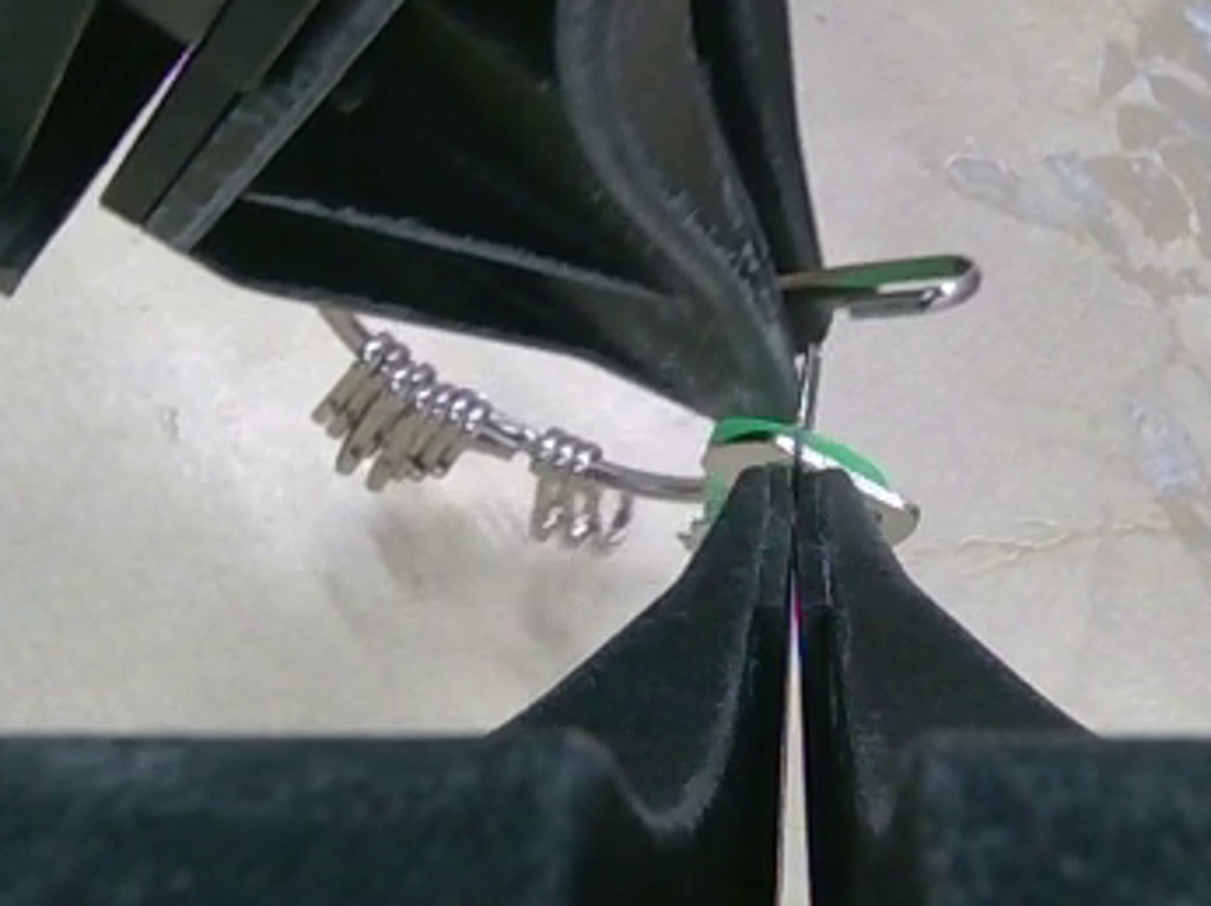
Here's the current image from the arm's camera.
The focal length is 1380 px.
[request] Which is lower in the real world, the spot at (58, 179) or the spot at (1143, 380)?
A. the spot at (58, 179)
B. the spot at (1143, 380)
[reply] B
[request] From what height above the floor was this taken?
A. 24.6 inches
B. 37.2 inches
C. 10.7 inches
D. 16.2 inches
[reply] C
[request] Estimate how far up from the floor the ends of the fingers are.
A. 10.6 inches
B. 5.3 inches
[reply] B
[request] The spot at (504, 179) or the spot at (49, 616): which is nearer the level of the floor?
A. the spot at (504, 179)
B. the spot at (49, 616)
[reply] B
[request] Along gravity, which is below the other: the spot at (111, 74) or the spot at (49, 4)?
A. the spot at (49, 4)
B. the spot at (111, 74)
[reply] B
